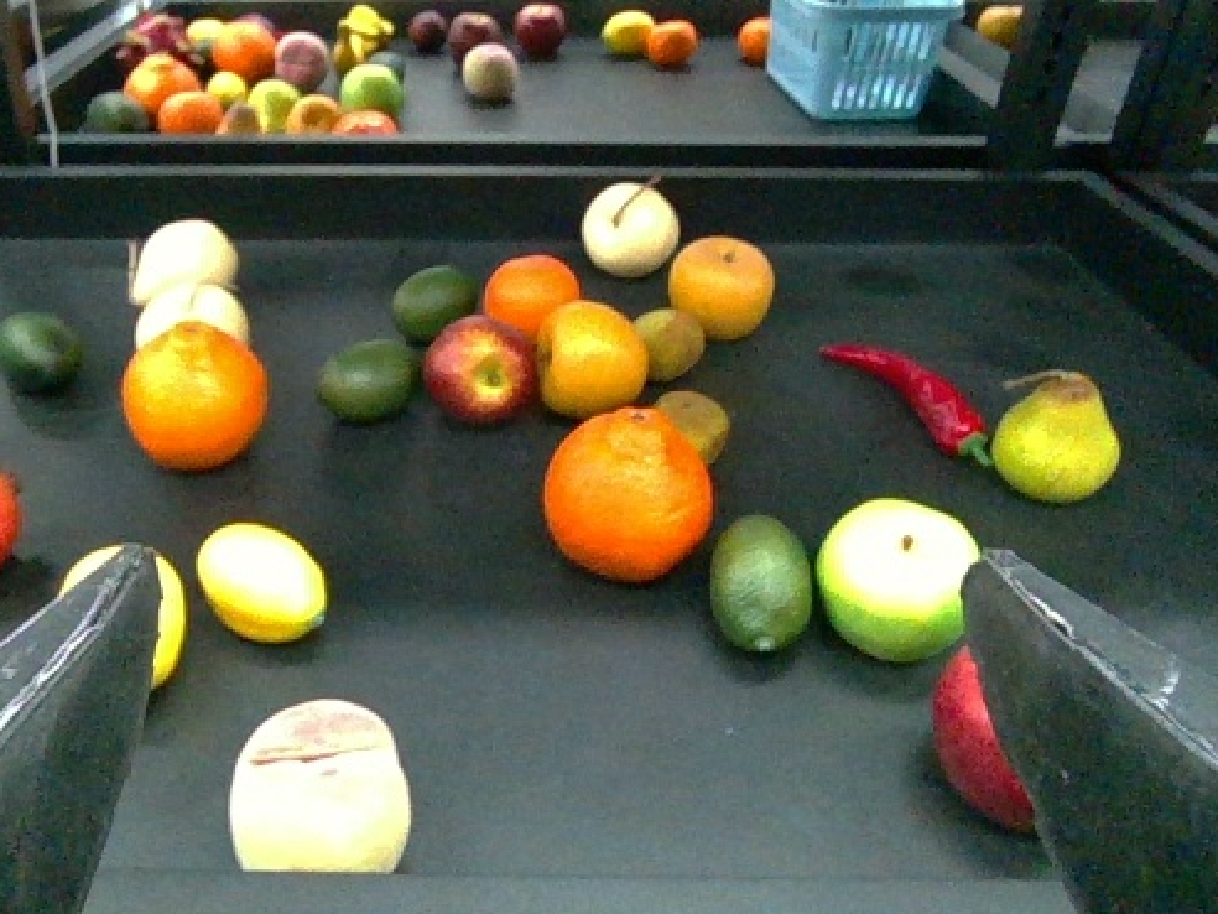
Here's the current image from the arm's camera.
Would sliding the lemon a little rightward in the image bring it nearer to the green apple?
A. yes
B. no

A

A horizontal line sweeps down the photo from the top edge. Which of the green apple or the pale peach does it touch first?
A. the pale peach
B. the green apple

B

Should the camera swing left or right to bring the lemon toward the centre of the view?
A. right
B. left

B

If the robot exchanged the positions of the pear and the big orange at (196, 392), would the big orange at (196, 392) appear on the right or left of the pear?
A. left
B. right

B

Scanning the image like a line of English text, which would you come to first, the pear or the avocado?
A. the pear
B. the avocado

B

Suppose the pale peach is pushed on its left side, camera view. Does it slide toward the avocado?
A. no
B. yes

B

